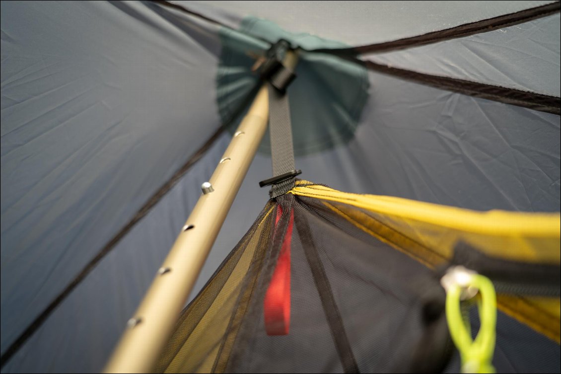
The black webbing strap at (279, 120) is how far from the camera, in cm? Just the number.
45.0

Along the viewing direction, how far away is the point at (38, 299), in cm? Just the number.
54.1

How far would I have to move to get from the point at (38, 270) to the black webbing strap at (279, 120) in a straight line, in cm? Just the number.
28.0

